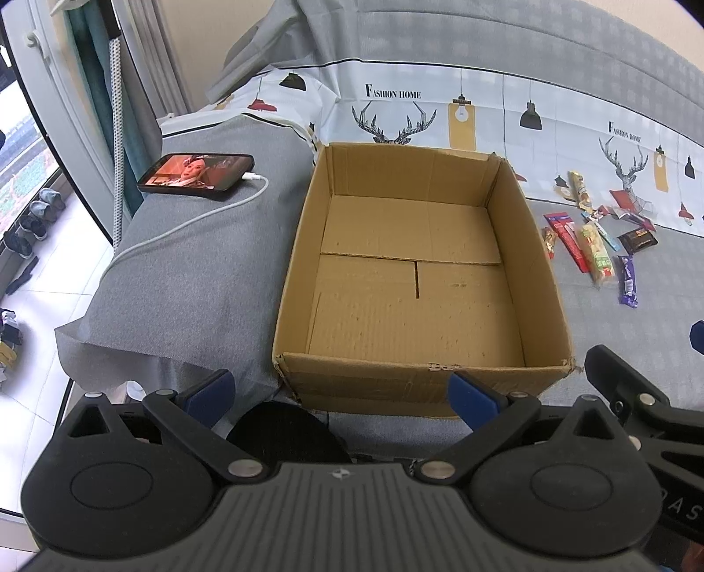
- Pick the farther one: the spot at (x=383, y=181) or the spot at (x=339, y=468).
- the spot at (x=383, y=181)
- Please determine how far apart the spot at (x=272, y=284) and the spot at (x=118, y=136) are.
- 56.5 cm
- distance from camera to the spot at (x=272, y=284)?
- 35.3 cm
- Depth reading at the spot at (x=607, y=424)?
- 6.4 cm
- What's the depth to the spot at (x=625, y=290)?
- 40.6 cm
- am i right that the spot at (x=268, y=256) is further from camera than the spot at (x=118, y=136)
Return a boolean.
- false
